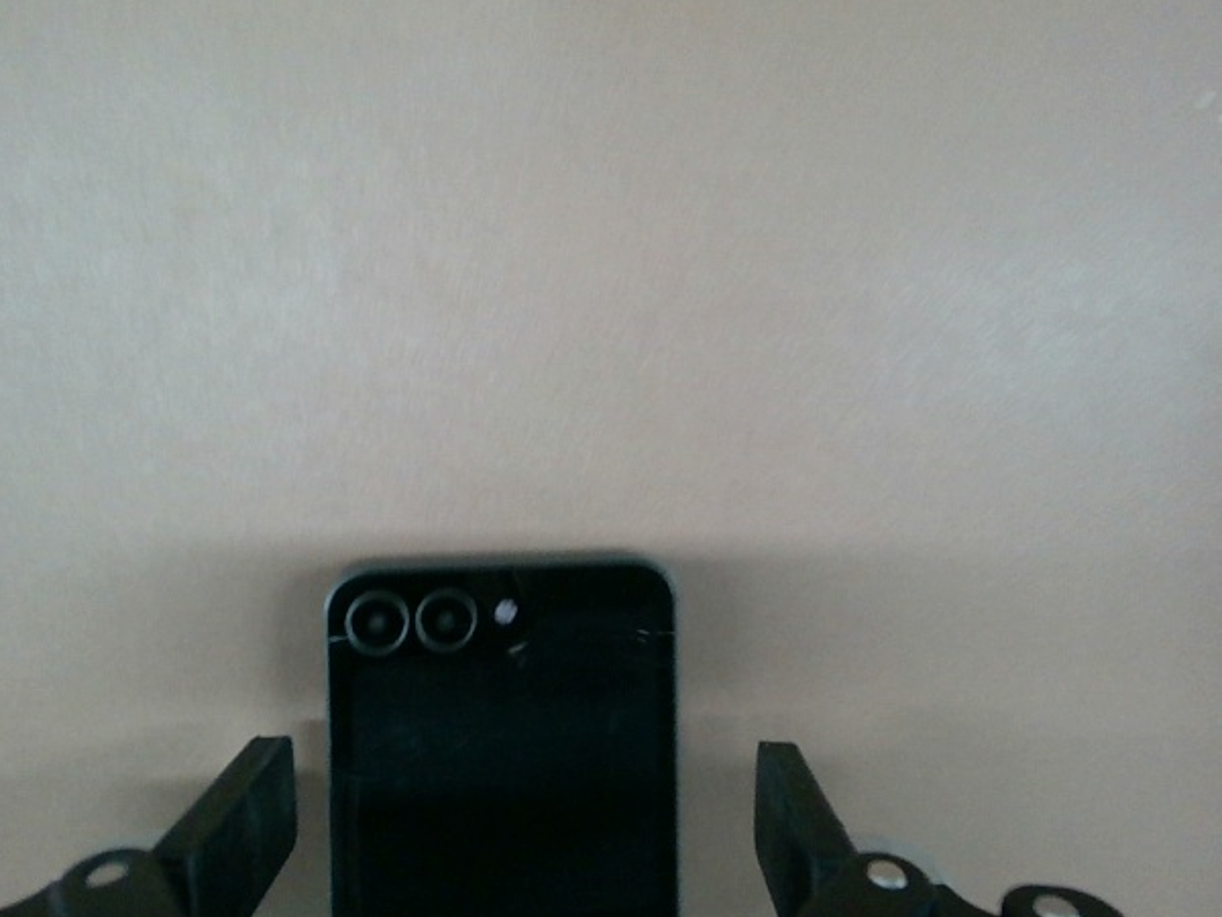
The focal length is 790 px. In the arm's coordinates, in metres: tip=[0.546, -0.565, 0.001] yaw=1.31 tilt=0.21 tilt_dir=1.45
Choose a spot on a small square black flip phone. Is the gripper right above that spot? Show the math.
Small square black flip phone: pixel (504, 761)
Going straight down, the gripper lands at: (527, 759)
Gap right in the image ~ -0.005 m
Gap up in the image ~ 0.001 m
Image right, in the arm's axes = (cos(yaw), sin(yaw)) = (cos(1.31), sin(1.31)) = (0.258, 0.966)
Image up, in the arm's axes = (-sin(yaw), cos(yaw)) = (-0.966, 0.258)
Move = gap right * image right + gap up * image up = -0.005 * (0.258, 0.966) + 0.001 * (-0.966, 0.258) = (-0.002, -0.005) m
Target = tip + move = (0.546, -0.565) + (-0.002, -0.005) = (0.544, -0.570) m
Length of the move = sqrt((-0.002)**2 + (-0.005)**2) = 0.005 m
Lined up (within 0.02 m)? 0.005 < 0.02, so yes
